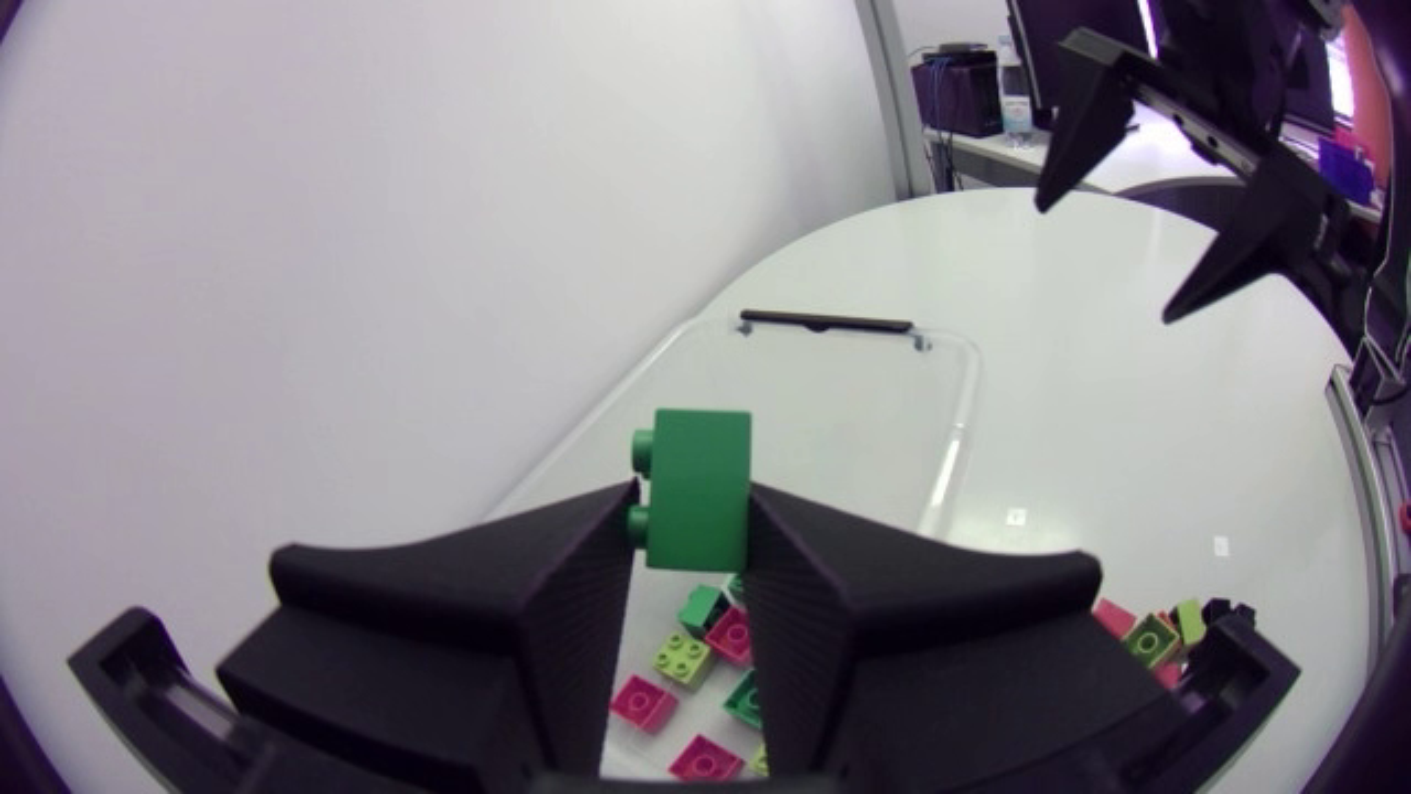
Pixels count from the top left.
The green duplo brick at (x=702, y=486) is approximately 0.019 m in width.
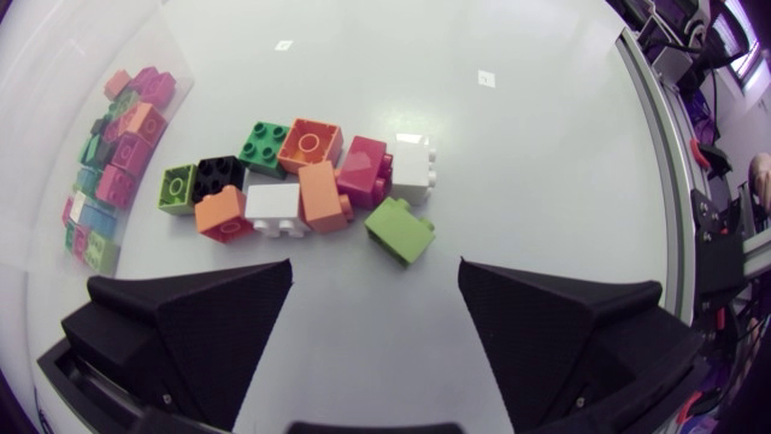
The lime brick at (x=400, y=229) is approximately 0.022 m in width.
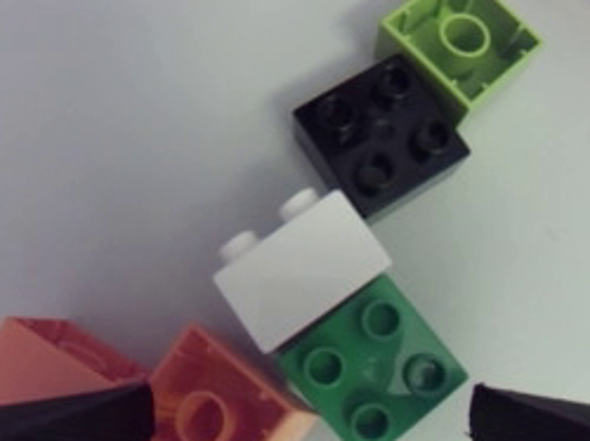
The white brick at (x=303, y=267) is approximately 0.019 m in width.
